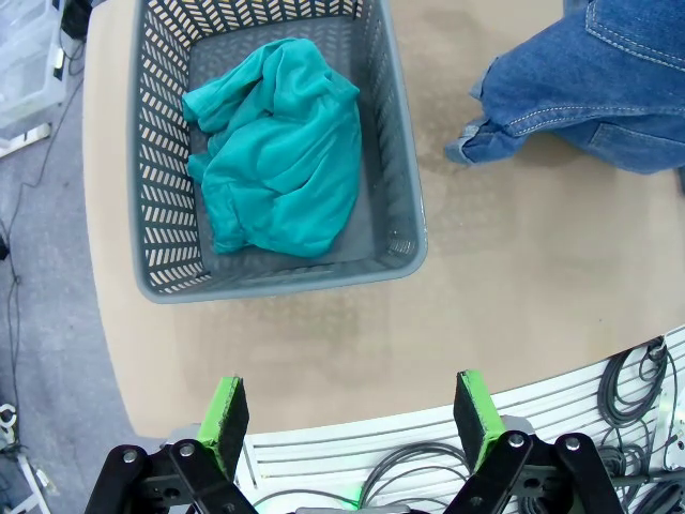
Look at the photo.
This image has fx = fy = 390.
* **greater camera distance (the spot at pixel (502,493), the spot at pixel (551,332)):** The spot at pixel (551,332).
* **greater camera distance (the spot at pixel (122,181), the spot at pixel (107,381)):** The spot at pixel (107,381).
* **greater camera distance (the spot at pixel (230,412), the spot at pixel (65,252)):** The spot at pixel (65,252).
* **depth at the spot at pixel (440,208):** 16 in.
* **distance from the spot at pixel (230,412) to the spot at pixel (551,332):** 16 in.
